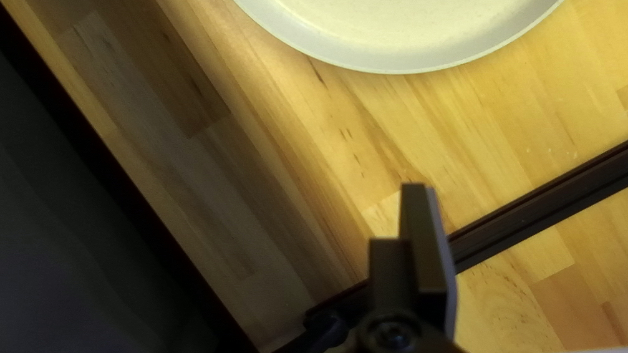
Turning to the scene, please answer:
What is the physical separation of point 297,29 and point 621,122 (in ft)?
0.675

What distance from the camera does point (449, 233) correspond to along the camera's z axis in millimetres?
435

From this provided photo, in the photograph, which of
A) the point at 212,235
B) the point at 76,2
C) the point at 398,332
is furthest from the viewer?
the point at 212,235

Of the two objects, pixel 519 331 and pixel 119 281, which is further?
pixel 119 281

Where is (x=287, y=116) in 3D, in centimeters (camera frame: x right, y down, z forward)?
(-1.7, -3.8, 42.5)

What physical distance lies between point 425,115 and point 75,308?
27.0 cm

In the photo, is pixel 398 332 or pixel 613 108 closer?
pixel 398 332

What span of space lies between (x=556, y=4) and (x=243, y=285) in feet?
0.884

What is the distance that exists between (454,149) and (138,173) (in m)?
0.208

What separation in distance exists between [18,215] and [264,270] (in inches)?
6.90

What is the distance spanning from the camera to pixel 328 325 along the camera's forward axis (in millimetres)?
447

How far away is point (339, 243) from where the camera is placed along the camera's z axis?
44.6cm

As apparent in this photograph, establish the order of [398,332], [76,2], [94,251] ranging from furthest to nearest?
[94,251], [76,2], [398,332]

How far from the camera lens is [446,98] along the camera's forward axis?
41.1 cm

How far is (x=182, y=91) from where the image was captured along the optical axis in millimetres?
428

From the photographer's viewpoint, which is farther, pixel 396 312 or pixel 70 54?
pixel 70 54

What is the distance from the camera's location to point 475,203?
42.7cm

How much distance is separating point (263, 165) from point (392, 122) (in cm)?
8.8

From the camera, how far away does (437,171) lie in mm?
424

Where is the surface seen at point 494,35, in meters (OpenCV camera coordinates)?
(0.105, -0.081, 0.386)

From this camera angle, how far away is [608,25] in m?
0.387

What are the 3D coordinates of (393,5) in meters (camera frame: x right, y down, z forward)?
(0.047, -0.100, 0.395)

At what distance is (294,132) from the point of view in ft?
1.402
